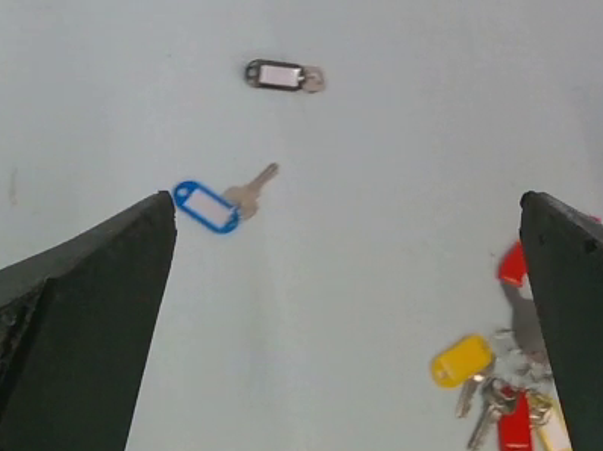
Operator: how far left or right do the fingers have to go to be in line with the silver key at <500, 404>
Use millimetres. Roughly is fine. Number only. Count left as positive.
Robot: -103
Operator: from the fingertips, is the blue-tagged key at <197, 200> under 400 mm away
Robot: yes
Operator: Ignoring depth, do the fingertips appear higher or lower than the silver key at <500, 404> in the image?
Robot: higher
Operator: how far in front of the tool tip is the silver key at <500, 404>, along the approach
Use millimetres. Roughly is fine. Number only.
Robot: 32
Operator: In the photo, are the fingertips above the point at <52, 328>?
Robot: yes
